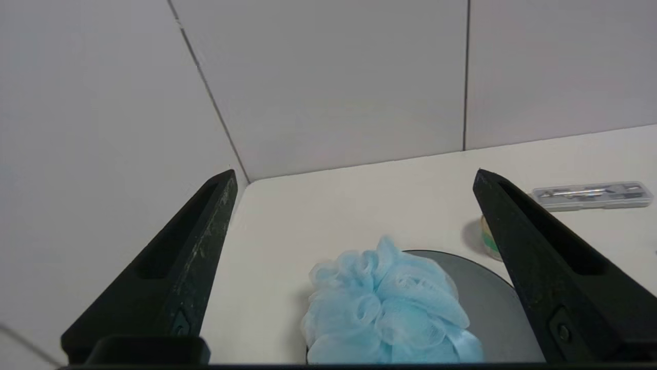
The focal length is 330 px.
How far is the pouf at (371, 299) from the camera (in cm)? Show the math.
Real size ≈ 12.5 cm
Opposite edges: (308, 300), (459, 299)
Size in pixels = sqrt((459 - 308)^2 + (300 - 299)^2) = 151 px
Depth = focal length * real size / size in pixels = 330 * 12.5 / 151 = 27.3 cm
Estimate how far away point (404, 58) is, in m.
0.492
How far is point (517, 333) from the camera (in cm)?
30.7
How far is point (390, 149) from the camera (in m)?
0.591
